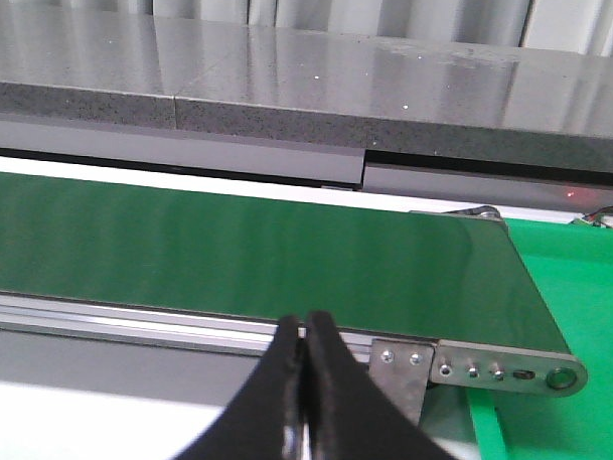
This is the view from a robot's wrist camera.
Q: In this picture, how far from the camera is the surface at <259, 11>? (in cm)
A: About 106.8 cm.
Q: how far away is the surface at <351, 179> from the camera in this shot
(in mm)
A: 601 mm, roughly.
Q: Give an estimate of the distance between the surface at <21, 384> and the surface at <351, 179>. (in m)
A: Just about 0.401 m.
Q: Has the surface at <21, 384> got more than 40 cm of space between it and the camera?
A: No
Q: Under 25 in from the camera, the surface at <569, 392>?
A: Yes
